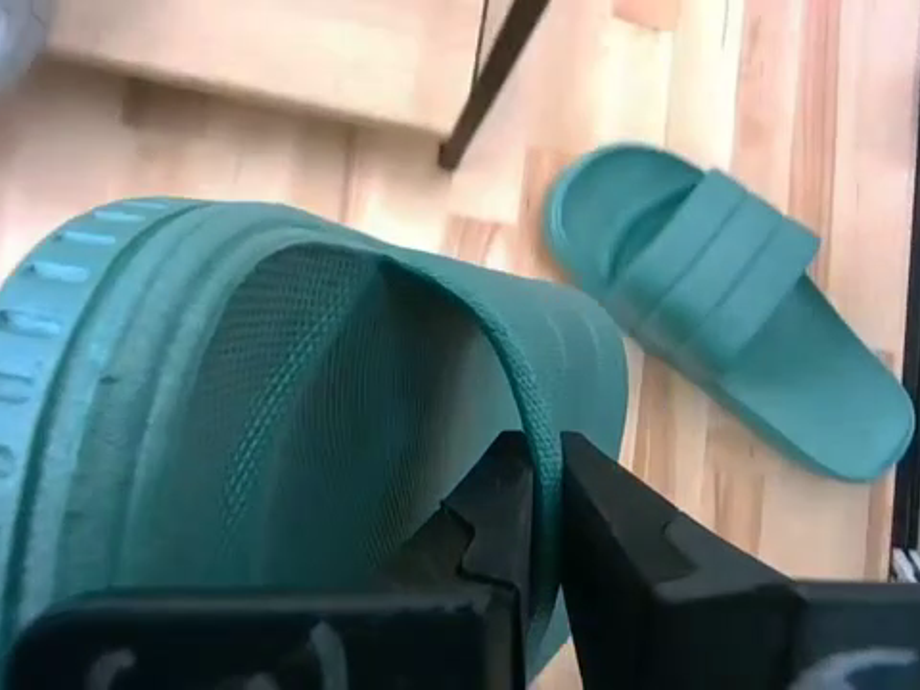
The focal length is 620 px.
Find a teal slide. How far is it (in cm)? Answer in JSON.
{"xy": [690, 257], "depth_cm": 32.5}
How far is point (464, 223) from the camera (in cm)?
35.7
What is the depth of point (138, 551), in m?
0.07
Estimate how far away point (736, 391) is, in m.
0.35
